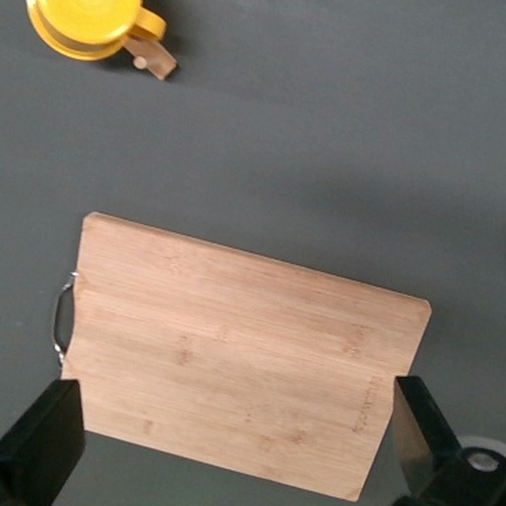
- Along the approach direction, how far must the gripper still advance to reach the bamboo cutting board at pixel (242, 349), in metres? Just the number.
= 0.345
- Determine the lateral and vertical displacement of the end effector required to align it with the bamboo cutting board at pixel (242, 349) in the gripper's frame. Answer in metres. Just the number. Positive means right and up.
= (-0.020, -0.103)
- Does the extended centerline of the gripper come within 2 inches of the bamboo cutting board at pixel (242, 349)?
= no
